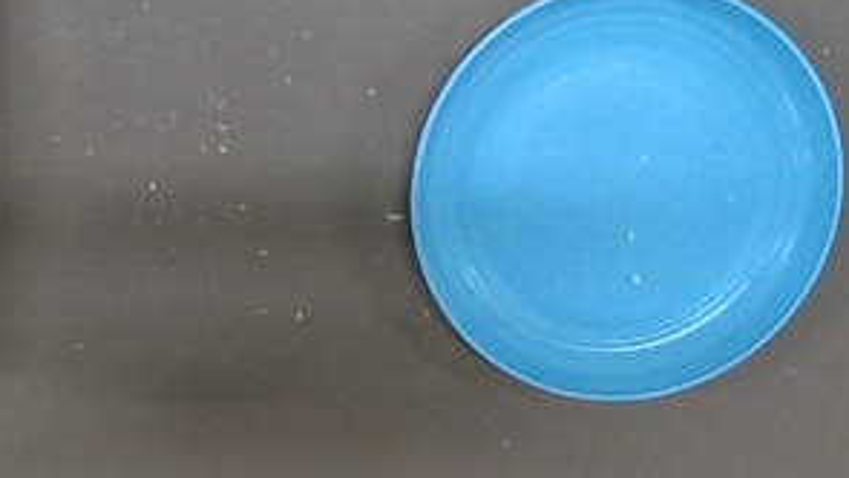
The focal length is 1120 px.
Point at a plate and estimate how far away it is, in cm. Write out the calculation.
Position in the image: (631, 156)
Opposite edges: (412, 188), (841, 188)
Apparent size = 841 - 412 = 429 px
Actual size ≈ 19.9 cm
Depth = focal length * actual size / apparent size = 1120 * 19.9 / 429 = 52.0 cm
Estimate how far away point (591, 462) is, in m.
0.575
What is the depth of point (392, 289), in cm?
55.3
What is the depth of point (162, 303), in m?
0.558
